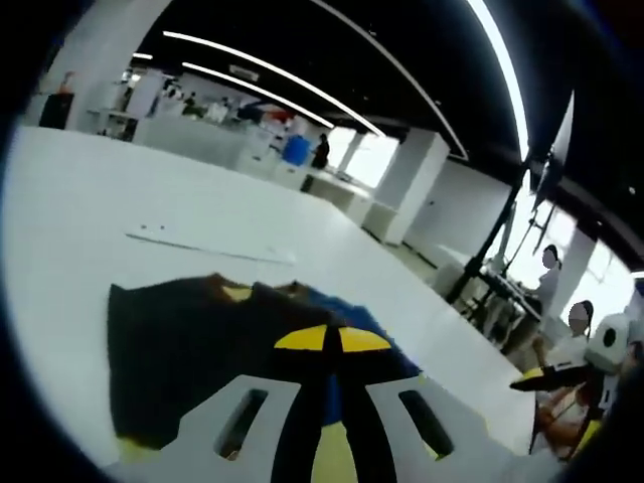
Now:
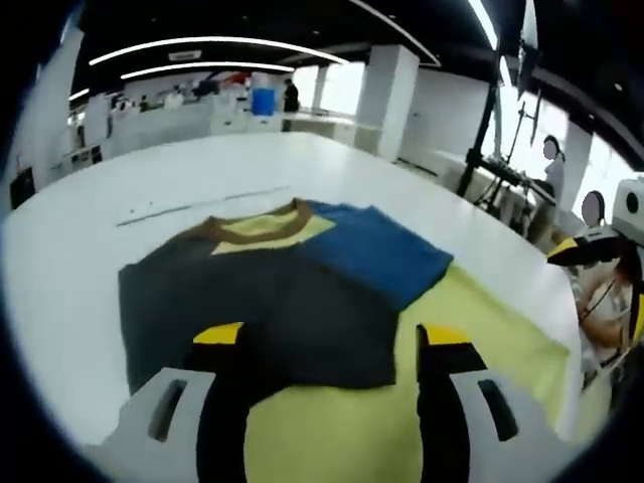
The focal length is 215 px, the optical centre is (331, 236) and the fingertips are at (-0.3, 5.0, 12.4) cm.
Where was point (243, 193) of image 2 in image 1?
[248, 256]
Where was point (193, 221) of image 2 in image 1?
[196, 270]
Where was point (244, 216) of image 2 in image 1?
[244, 284]
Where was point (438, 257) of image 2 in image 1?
[408, 370]
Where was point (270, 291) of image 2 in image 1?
[251, 373]
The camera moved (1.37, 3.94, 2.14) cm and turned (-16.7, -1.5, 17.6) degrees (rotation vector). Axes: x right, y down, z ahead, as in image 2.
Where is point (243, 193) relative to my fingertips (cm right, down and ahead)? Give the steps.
Same point in image 1: (248, 256)
Lens distortion: too large to triangulate
Estimated depth: about 30.1 cm
Right of the camera: about -13.3 cm
Down from the camera: about -6.6 cm
From the fingertips = (right, down, depth) - fingertips = (-13.3, -6.6, 30.1) - (-0.3, 5.0, 12.4) = (-13.0, -11.6, 17.7) cm
Would closing now pinch that exact spot? no
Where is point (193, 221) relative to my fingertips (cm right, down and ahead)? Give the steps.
Same point in image 1: (196, 270)
Lens distortion: too large to triangulate
Estimated depth: about 22.1 cm
Right of the camera: about -16.7 cm
Down from the camera: about -1.8 cm
From the fingertips = (right, down, depth) - fingertips = (-16.7, -1.8, 22.1) - (-0.3, 5.0, 12.4) = (-16.4, -6.8, 9.7) cm
Would closing now pinch that exact spot? no
